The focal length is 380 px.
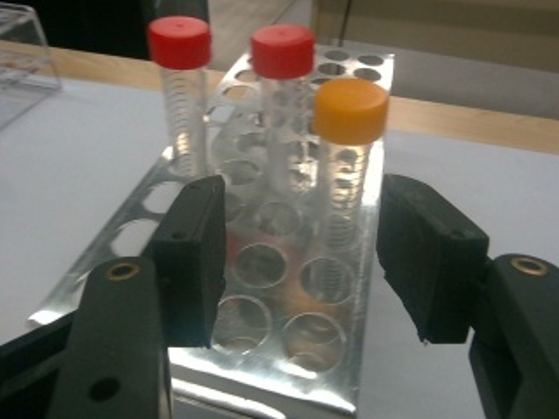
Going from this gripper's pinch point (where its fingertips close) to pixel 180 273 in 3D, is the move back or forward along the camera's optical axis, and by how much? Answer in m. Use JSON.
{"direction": "back", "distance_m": 0.036}

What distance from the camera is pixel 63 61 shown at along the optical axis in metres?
0.444

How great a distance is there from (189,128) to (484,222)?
210 mm

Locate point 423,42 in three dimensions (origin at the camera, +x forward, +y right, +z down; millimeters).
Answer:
(1345, 510, -592)

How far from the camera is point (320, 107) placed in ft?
0.347

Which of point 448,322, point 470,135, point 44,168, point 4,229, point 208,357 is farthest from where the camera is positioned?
point 470,135

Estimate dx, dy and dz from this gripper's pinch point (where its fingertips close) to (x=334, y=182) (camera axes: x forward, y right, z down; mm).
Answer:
(9, 10, -15)

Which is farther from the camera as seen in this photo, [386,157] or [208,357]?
[386,157]

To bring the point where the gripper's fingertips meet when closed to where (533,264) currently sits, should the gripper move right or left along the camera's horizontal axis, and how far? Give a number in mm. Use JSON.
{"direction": "right", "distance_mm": 41}

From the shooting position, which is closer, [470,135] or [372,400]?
[372,400]

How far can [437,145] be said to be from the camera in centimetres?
32.0

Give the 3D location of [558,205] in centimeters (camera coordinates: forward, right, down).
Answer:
(27.5, 20.2, -0.3)

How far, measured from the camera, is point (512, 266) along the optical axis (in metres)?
0.071

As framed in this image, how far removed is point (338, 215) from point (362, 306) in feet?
0.103

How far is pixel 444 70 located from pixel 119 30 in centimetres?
161.0

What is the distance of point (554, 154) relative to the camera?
0.353 metres

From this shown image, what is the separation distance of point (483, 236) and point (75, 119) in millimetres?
341

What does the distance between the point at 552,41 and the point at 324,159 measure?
1.519 m

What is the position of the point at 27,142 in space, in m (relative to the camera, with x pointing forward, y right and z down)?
(0.300, -0.202, -0.054)

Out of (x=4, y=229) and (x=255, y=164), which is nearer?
(x=255, y=164)

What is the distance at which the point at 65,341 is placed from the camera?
0.069 meters

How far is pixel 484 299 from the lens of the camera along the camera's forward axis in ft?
0.247

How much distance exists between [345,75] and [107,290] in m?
0.213

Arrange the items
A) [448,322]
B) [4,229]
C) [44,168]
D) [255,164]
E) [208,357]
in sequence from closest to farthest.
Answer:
1. [448,322]
2. [208,357]
3. [255,164]
4. [4,229]
5. [44,168]

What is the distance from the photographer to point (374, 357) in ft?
0.619

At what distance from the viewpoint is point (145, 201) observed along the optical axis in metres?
0.155

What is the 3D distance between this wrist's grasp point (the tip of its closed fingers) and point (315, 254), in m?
0.027
